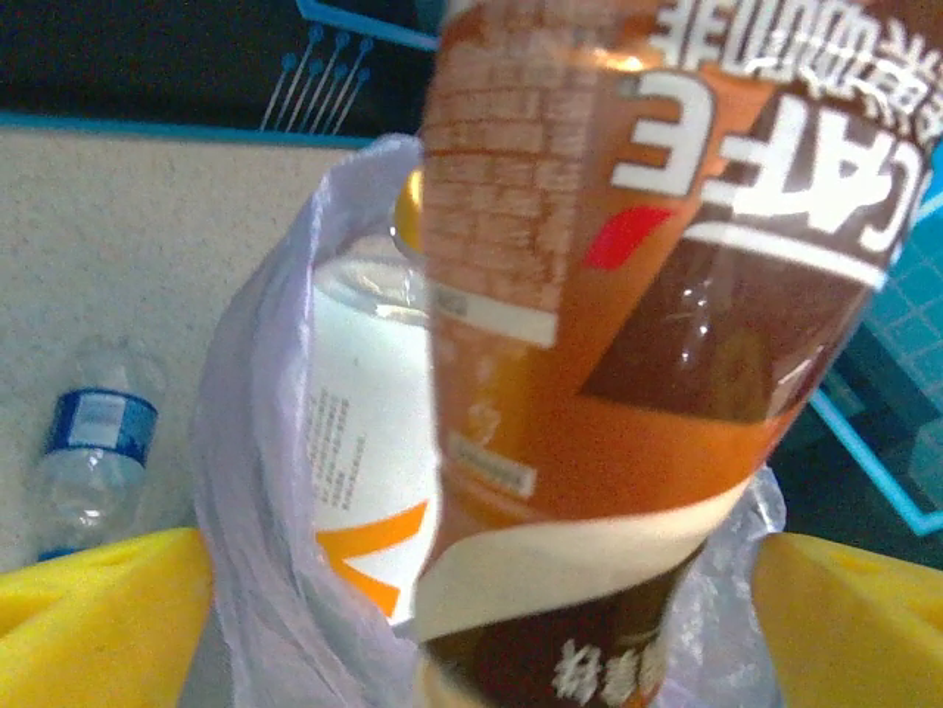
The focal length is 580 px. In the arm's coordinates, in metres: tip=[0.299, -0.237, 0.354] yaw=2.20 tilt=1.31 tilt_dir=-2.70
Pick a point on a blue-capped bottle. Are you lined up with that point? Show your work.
Blue-capped bottle: pixel (90, 472)
Spot straight below the gripper: below the image
Error right in the image ≈ -0.075 m
Error up in the image ≈ 0.139 m
Image right, in the arm's axes = (cos(yaw), sin(yaw)) = (cos(2.20), sin(2.20)) = (-0.589, 0.808)
Image up, in the arm's axes = (-sin(yaw), cos(yaw)) = (-0.808, -0.589)
Move = error right * image right + error up * image up = -0.075 * (-0.589, 0.808) + 0.139 * (-0.808, -0.589) = (-0.068, -0.142) m
Goal = tip + move = (0.299, -0.237) + (-0.068, -0.142) = (0.231, -0.379) m
Distance to move = sqrt((-0.068)^2 + (-0.142)^2) = 0.157 m
Lined up (within 0.02 m)? 0.157 >= 0.02, so no
